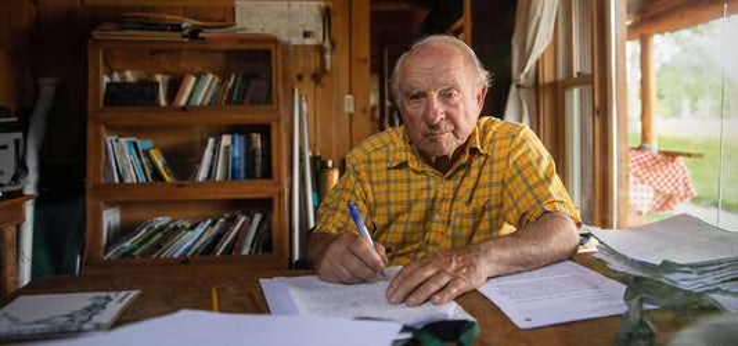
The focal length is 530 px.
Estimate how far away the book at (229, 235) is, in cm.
279.1
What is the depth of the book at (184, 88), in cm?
277.5
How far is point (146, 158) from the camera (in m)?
2.71
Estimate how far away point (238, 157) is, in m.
2.77
